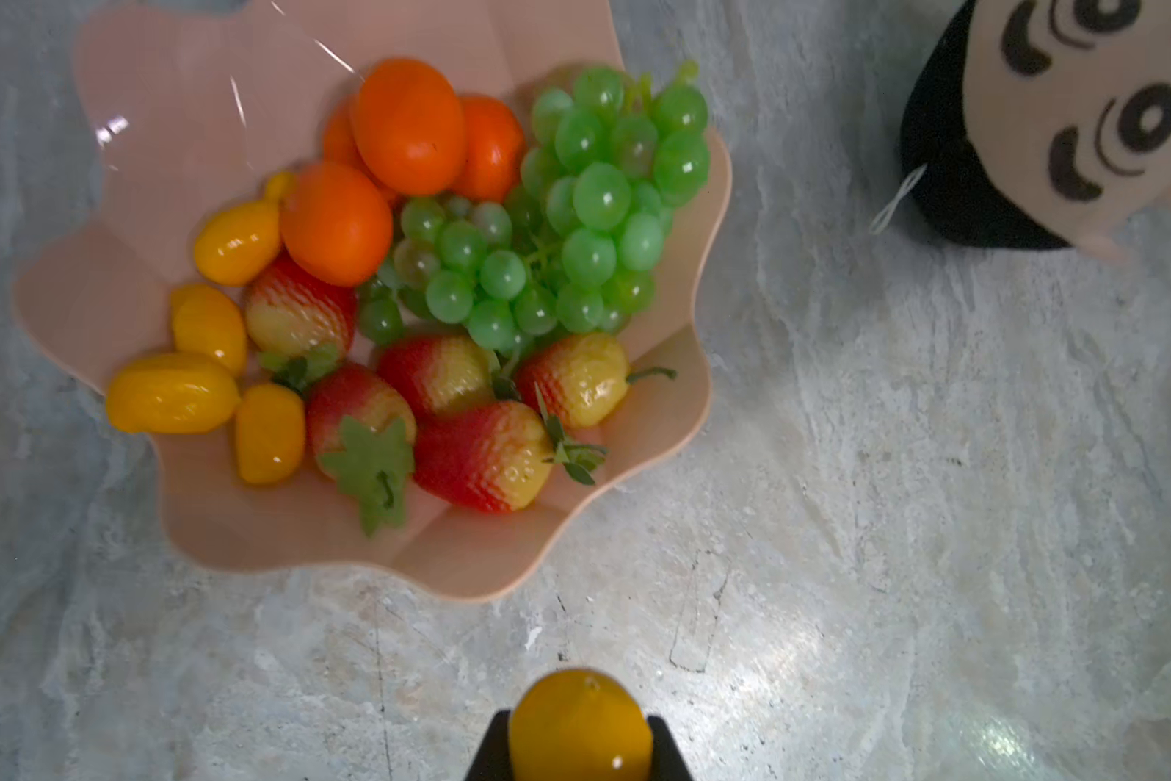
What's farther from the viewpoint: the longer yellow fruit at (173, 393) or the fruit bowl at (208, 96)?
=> The fruit bowl.
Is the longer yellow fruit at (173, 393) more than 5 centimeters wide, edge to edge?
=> No.
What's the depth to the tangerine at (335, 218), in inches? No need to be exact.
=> 7 inches.
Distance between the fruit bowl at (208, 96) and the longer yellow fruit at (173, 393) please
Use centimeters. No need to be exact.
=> 12 centimeters.
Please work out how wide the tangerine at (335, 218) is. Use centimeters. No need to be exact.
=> 4 centimeters.
